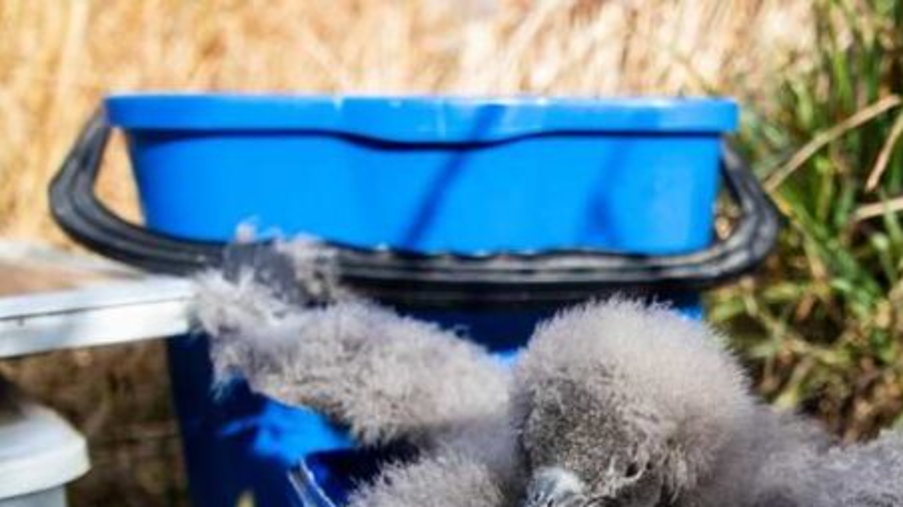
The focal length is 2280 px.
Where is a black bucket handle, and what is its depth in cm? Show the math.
Location: (432, 266)
Endpoints: (54, 218), (762, 260)
Size in pixels = sqrt((762 - 54)**2 + (260 - 218)**2) = 709 px
Physical size ~ 34.3 cm
Depth = focal length * physical size / size in pixels = 2280 * 34.3 / 709 = 110.3 cm
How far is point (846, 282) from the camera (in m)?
1.30
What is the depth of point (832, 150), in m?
1.34
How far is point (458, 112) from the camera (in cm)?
108.2
